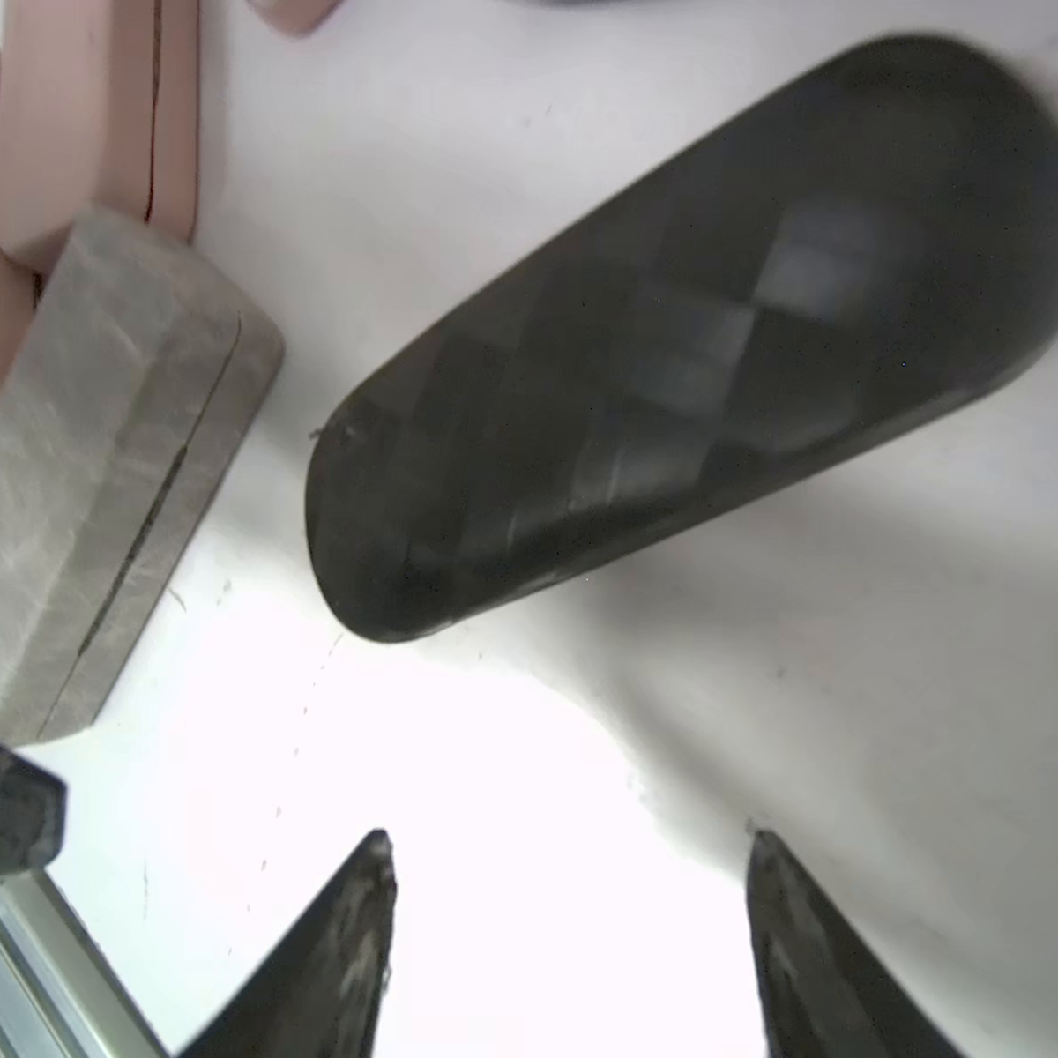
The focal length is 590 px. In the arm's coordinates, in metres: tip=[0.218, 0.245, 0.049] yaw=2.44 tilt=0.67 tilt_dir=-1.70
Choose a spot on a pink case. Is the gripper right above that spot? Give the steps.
Pink case: at (103, 60)
Where the gripper would land: (633, 777)
Error right in the picture ≈ -0.164 m
Error up in the picture ≈ 0.195 m
Picture right, in the arm's axes = (cos(yaw), sin(yaw)) = (cos(2.44), sin(2.44)) = (-0.764, 0.645)
Picture up, in the arm's axes = (-sin(yaw), cos(yaw)) = (-0.645, -0.764)
Move = error right · picture right + error up · picture up = -0.164 · (-0.764, 0.645) + 0.195 · (-0.645, -0.764) = (0.000, -0.255) m
Target = tip + move = (0.218, 0.245) + (0.000, -0.255) = (0.218, -0.010) m
Length of the move = √(0.000² + (-0.255)²) = 0.255 m
Lined up (within 0.02 m)? 0.255 ≥ 0.02, so no
